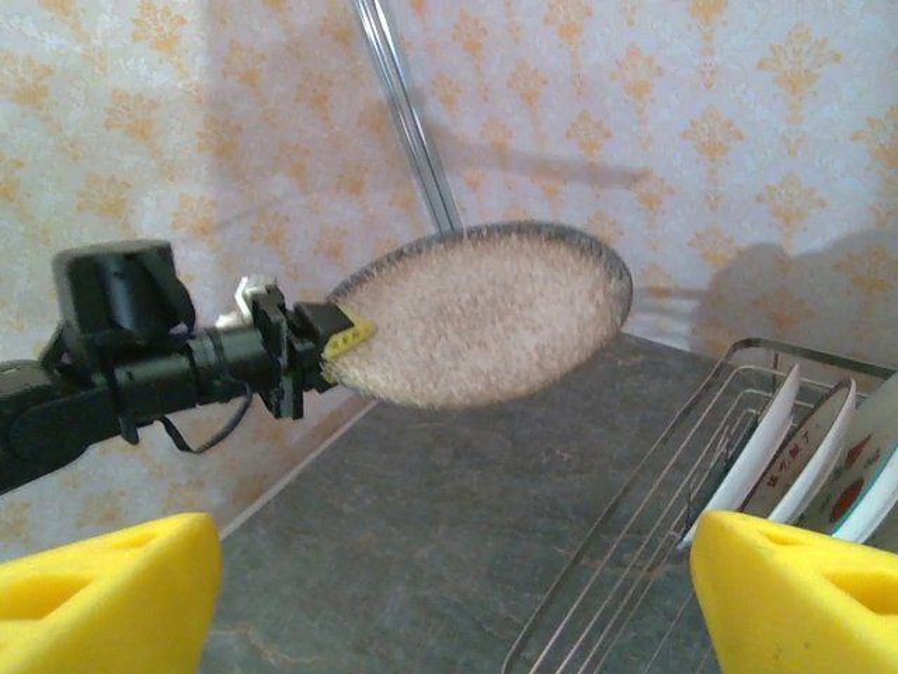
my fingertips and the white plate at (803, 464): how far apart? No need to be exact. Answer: ~388 mm
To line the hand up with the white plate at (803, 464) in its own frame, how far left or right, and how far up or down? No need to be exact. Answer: right: 247 mm, down: 181 mm
